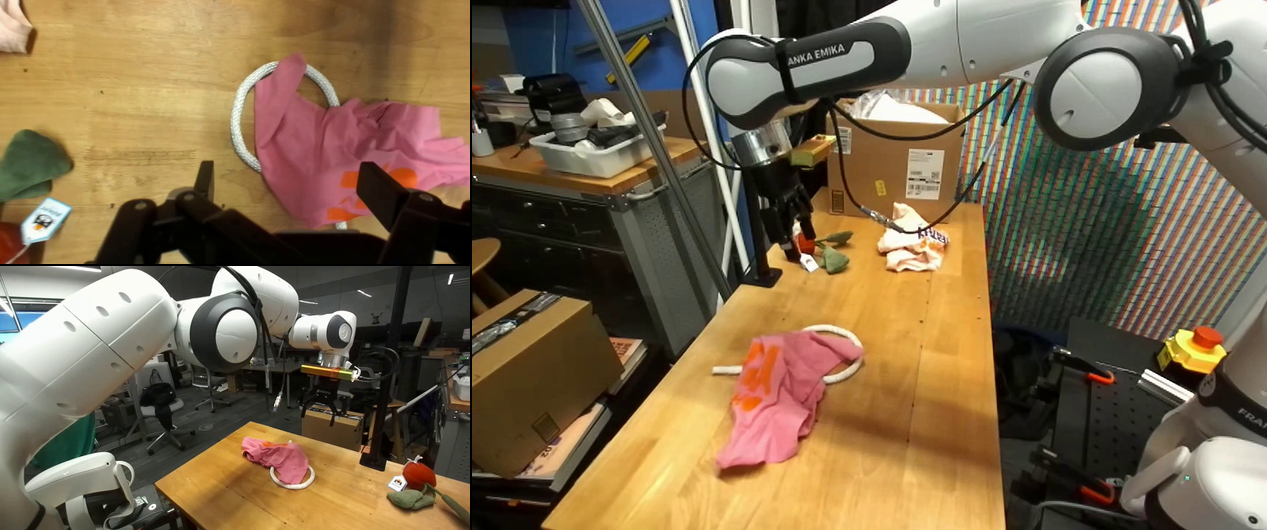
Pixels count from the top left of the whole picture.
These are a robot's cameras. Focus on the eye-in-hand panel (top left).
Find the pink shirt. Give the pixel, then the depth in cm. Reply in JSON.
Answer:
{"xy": [312, 146], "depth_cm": 35.1}

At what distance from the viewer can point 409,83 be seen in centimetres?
37.7

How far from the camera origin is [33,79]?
33.2 centimetres

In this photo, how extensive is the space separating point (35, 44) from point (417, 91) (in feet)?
1.666

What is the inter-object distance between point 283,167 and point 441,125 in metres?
0.239

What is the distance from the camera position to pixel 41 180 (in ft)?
0.997

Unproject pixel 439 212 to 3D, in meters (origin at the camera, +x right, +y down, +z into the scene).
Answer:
(0.080, 0.031, 0.106)

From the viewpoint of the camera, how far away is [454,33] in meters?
0.386

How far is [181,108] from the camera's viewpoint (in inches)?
13.75

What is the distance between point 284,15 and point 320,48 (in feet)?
0.217

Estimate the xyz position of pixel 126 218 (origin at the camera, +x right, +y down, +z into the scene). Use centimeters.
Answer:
(-4.0, 3.2, 10.0)

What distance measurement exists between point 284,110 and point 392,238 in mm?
274

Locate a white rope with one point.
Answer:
(236,117)

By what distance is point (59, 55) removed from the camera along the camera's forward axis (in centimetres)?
33.5

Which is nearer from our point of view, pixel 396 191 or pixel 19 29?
pixel 396 191

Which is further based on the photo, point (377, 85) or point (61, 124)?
point (377, 85)

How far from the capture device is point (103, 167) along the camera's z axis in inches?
13.35

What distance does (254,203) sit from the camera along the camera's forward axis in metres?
0.357

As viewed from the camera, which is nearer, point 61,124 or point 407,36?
point 61,124
